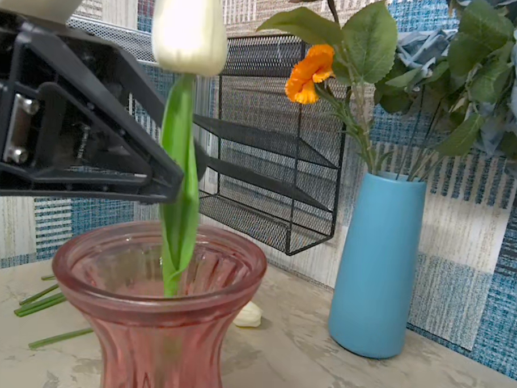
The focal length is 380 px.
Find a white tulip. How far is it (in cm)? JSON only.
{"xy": [177, 5], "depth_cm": 17.1}
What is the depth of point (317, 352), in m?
0.499
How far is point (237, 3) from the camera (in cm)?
79.8
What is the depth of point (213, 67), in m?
0.179
